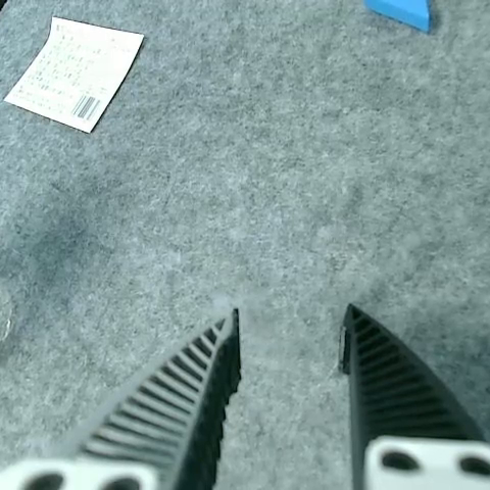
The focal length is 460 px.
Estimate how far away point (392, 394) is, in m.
0.095
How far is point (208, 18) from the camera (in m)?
0.248
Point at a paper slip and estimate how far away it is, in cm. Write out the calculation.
Pixel: (71, 82)
Edge pixels: (48, 116), (100, 27)
Size in the image = √((100 − 48)² + (116 − 27)²) = 103 px
Real size ≈ 6.2 cm
Depth = focal length × real size / size in the image = 460 × 6.2 / 103 = 27.7 cm
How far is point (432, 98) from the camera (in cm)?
18.7
